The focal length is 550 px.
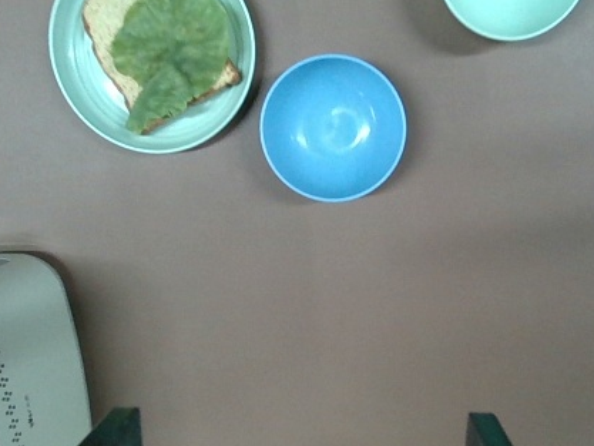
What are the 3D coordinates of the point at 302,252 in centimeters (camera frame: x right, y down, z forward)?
(0.7, 3.2, 59.2)

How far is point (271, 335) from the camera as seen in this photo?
61.4 centimetres

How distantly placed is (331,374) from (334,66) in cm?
33.1

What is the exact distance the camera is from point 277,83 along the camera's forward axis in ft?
1.66

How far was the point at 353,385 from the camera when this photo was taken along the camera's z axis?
61.6cm

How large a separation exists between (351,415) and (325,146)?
0.31 m

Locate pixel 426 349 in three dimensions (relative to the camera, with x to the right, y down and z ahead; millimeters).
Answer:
(144, 140, 600)

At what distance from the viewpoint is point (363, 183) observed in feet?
1.74

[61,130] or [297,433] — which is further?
[297,433]

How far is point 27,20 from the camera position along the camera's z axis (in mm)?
571

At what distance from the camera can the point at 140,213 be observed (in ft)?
1.97

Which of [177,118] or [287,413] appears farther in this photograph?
[287,413]

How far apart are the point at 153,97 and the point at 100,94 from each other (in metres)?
0.07

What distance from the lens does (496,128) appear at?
1.796ft

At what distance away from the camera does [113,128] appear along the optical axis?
56.5 cm

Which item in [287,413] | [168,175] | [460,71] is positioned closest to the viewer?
[460,71]

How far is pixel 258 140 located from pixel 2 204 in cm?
28.5

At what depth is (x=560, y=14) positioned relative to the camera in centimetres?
47.4

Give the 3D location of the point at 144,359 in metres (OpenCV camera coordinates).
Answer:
(-0.171, 0.155, 0.634)

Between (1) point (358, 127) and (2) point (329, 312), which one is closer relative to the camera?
(1) point (358, 127)

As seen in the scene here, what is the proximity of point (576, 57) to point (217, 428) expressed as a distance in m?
0.56

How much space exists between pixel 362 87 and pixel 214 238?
222 mm

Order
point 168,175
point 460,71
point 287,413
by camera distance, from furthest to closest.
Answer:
point 287,413
point 168,175
point 460,71
